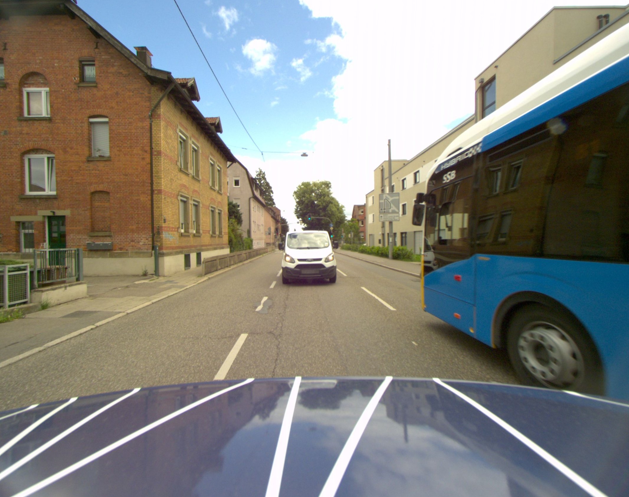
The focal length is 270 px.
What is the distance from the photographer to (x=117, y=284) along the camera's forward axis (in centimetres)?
1006

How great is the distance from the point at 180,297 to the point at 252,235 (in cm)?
2640

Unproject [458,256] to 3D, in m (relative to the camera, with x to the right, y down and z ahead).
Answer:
(1.99, 0.11, 3.88)

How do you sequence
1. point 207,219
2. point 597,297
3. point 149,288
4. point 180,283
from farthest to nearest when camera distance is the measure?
point 207,219
point 180,283
point 149,288
point 597,297

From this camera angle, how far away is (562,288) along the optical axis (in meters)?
2.34

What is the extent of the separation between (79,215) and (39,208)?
177 centimetres

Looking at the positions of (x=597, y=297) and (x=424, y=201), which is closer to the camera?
(x=597, y=297)

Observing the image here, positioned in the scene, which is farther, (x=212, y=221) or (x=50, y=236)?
(x=212, y=221)

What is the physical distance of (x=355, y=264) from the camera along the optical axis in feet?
62.4

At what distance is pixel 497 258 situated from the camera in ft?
12.3

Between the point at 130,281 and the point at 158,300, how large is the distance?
13.5 feet

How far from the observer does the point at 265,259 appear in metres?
24.5

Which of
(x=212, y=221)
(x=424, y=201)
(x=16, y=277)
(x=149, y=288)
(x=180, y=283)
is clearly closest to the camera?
(x=16, y=277)

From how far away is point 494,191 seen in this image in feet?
10.4

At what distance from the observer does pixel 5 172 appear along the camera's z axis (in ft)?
35.6

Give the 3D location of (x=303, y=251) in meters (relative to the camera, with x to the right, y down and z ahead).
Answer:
(-0.42, 0.10, 9.49)

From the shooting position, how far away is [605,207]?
96.2 inches

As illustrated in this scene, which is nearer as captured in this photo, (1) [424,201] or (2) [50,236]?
(2) [50,236]

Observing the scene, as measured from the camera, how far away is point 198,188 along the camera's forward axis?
15621mm

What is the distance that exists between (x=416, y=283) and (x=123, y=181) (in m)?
13.1

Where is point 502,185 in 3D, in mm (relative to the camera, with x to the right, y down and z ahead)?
(2056, -693, 3075)

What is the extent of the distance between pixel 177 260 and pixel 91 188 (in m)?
4.68

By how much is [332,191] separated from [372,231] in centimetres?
2909
